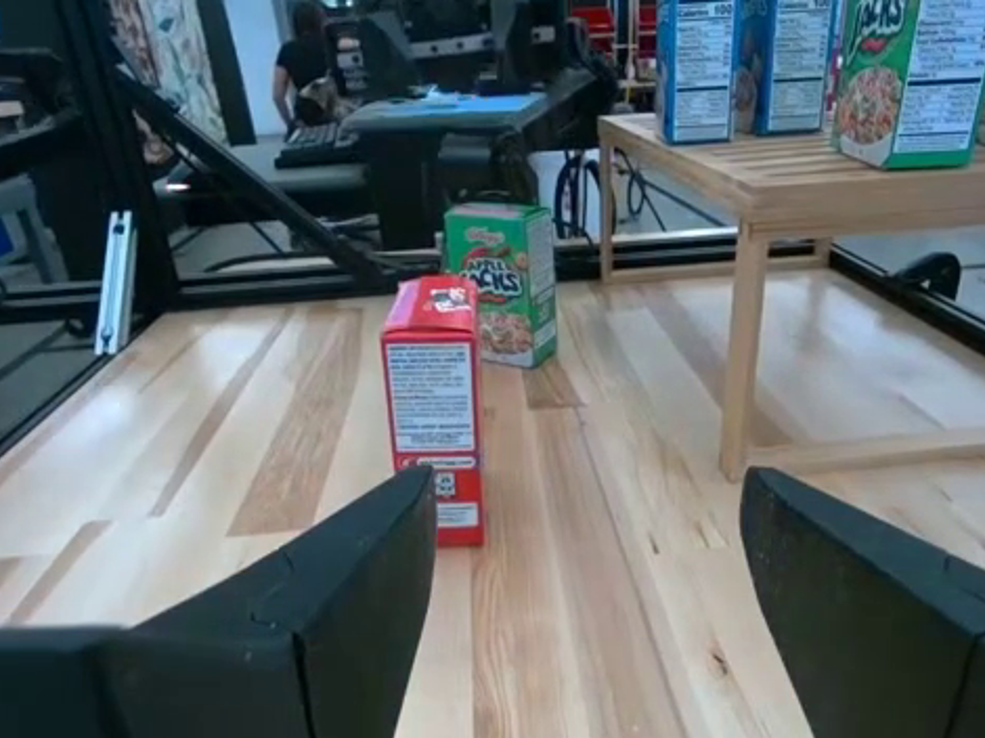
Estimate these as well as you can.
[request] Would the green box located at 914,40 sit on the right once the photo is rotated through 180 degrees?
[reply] No.
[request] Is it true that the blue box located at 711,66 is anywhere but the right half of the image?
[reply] No.
